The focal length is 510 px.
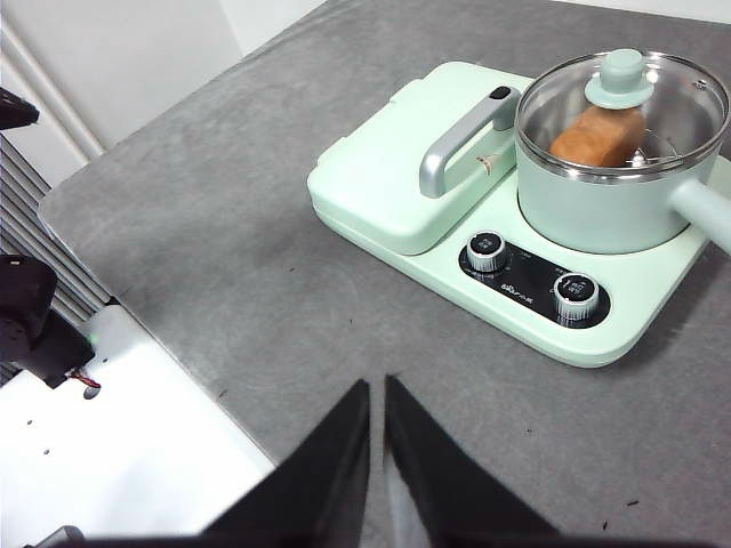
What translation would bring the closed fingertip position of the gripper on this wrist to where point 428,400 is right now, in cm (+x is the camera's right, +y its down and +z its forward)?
(4.6, 8.2, 32.5)

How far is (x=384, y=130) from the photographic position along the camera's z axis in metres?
0.560

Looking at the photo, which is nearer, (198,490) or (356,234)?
(198,490)

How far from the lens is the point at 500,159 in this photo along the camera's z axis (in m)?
0.502

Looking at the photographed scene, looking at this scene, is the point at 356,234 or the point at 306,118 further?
the point at 306,118

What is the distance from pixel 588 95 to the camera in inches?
15.56

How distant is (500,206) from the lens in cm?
49.6

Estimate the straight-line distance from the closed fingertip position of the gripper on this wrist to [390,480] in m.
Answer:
0.019

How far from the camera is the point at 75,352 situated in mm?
557

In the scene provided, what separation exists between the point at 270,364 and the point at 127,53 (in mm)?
1257

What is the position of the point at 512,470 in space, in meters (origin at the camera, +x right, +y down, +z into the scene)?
(0.105, 0.152, 0.397)

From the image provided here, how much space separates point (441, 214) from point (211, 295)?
28.6cm

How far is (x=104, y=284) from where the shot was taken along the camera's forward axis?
64.5cm

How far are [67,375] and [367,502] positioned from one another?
0.366 metres

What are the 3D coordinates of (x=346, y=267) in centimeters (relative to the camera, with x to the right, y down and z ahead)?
(-3.1, -0.5, 56.9)

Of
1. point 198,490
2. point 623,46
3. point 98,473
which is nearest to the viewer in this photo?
point 198,490

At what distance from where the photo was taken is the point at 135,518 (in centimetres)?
44.8

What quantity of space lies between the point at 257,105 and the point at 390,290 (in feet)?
1.528

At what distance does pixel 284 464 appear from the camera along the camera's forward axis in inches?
3.29

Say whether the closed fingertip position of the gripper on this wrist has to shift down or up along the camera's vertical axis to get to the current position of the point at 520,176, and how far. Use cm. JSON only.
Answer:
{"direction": "up", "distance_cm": 11.3}

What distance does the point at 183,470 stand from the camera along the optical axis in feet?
1.526

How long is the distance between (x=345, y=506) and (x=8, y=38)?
152.4 cm

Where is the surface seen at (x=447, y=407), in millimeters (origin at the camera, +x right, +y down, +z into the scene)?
(62, 115, 440)

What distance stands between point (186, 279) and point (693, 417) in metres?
0.527

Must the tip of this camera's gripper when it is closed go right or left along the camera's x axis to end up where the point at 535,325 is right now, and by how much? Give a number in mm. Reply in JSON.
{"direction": "right", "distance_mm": 126}

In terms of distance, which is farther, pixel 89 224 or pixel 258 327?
pixel 89 224

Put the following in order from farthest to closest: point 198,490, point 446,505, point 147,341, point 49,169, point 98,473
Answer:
point 49,169, point 147,341, point 98,473, point 198,490, point 446,505
